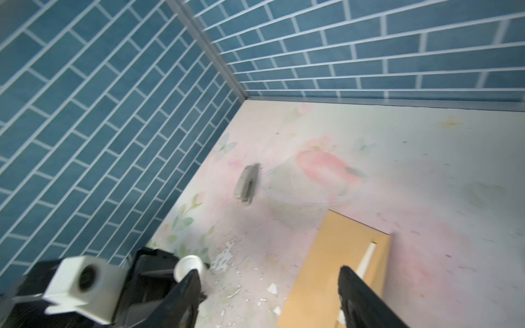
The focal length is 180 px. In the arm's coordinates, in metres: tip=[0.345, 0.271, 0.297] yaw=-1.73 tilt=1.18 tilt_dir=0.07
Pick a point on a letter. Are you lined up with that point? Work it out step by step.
Letter: pixel (369, 254)
Going straight down, the gripper lands at: (351, 307)
Gap right in the image ~ 0.048 m
Gap up in the image ~ 0.067 m
Image right, in the arm's axes = (cos(yaw), sin(yaw)) = (cos(-1.73), sin(-1.73)) = (-0.159, -0.987)
Image up, in the arm's axes = (-sin(yaw), cos(yaw)) = (0.987, -0.159)
Move = gap right * image right + gap up * image up = 0.048 * (-0.159, -0.987) + 0.067 * (0.987, -0.159) = (0.058, -0.058) m
New position = tip + move = (0.345, 0.271) + (0.058, -0.058) = (0.403, 0.213) m
Length of the move = sqrt(0.058**2 + (-0.058)**2) = 0.082 m
Lined up (within 0.02 m)? 0.082 >= 0.02, so no
